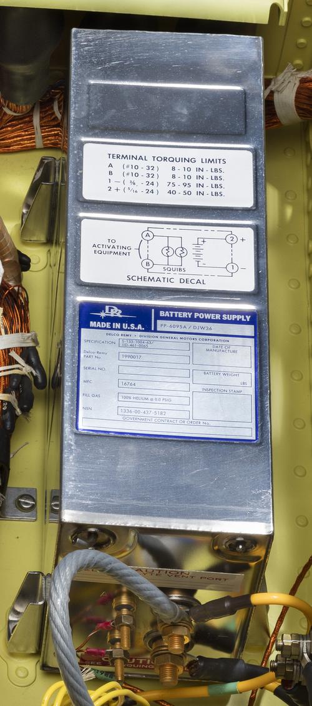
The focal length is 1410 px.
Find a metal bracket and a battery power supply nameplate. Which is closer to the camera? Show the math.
Metal bracket: pixel (41, 202), depth ≈ 82.1 cm
Battery power supply nameplate: pixel (167, 371), depth ≈ 67.2 cm
Compare the depths: 67.2 < 82.1
Answer: battery power supply nameplate
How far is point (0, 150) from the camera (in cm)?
84.4
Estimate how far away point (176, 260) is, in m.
0.69
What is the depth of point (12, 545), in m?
0.76
